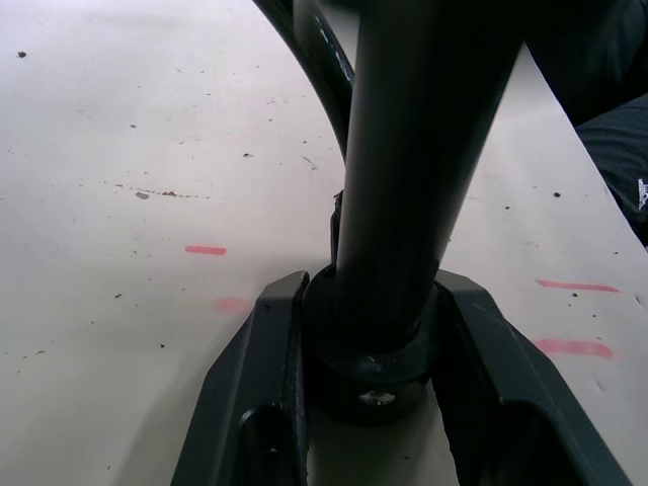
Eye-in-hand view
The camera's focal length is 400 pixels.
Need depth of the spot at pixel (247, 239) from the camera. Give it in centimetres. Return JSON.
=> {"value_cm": 11.8}
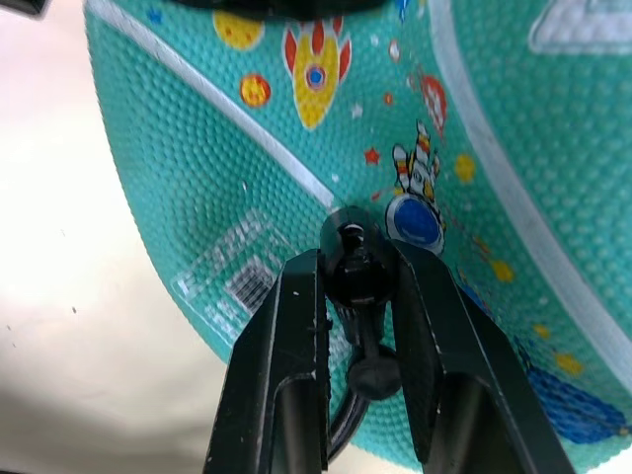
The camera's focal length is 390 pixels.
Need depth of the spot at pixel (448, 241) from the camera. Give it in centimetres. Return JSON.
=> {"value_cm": 9.0}
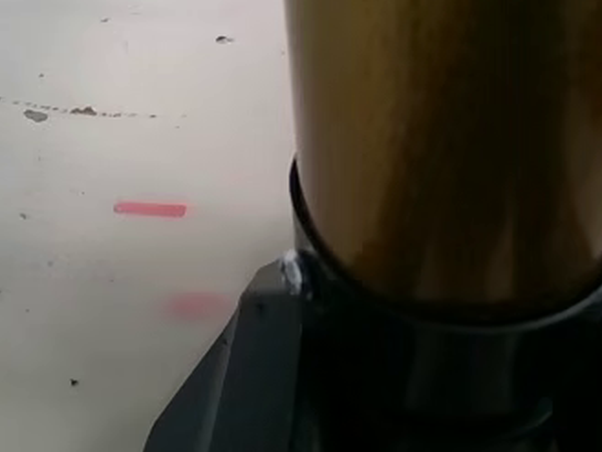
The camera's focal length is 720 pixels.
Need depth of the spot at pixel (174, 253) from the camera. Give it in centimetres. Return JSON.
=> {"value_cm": 11.2}
